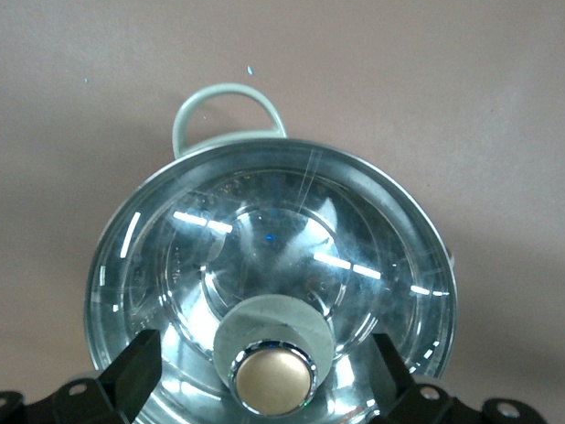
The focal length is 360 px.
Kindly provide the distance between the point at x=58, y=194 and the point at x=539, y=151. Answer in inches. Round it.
19 in
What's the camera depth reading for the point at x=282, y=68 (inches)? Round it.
13 in
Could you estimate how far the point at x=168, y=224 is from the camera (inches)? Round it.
9 in
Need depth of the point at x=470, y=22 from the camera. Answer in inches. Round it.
13 in
